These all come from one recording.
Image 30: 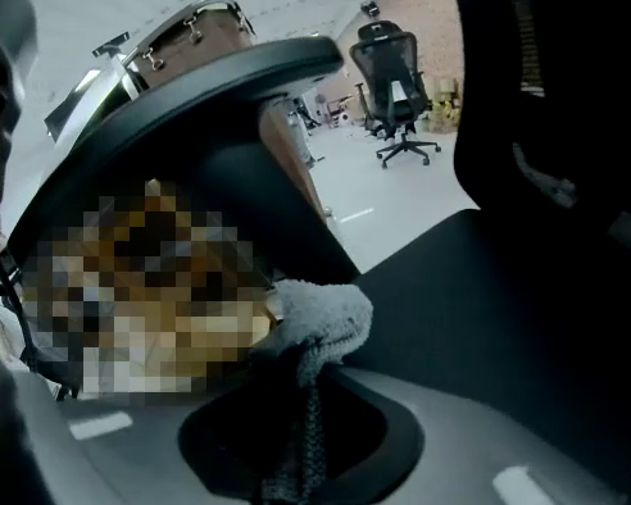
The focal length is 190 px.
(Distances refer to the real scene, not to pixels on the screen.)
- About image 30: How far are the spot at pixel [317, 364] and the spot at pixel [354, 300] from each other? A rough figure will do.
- Roughly 41 mm.
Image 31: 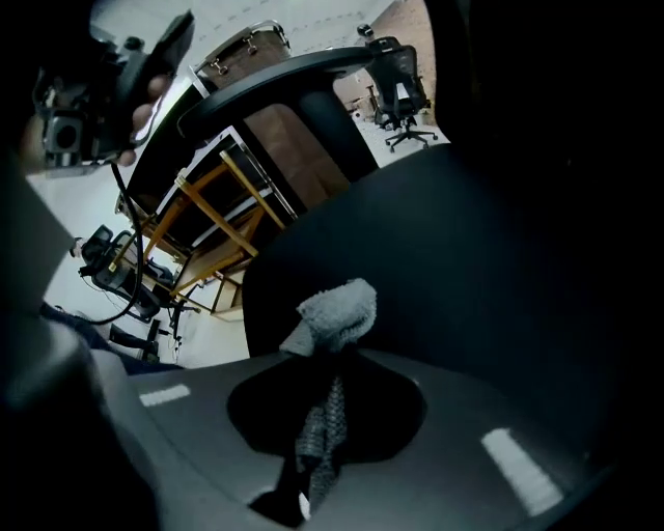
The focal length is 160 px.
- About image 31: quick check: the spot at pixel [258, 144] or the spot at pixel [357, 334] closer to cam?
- The spot at pixel [357, 334].
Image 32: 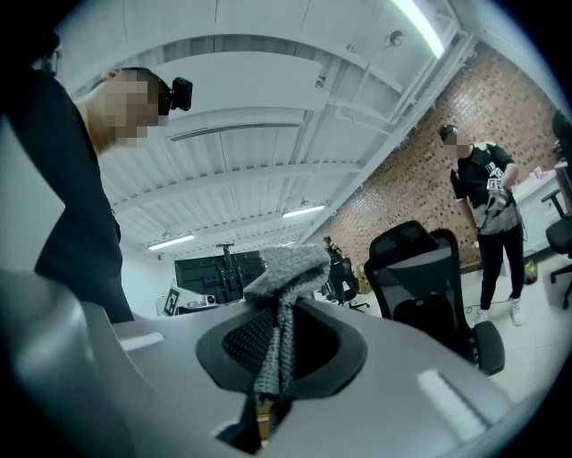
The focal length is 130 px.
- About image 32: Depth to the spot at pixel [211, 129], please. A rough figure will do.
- Roughly 1061 mm.
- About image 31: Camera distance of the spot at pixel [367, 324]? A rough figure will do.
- Roughly 104 mm.
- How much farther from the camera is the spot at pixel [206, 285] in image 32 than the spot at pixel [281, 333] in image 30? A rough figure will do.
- 1245 mm.
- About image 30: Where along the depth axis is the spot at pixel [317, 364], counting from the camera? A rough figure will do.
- Roughly 92 mm.
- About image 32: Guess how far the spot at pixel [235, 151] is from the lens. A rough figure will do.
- Roughly 1693 mm.
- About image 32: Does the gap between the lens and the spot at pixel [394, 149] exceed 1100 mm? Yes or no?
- Yes.
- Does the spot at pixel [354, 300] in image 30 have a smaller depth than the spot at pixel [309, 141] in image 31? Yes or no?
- Yes.
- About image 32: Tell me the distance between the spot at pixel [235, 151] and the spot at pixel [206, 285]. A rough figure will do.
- Roughly 1780 mm.
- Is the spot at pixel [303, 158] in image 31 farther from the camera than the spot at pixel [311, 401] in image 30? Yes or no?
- Yes.
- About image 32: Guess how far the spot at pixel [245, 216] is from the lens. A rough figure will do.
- Roughly 3409 mm.
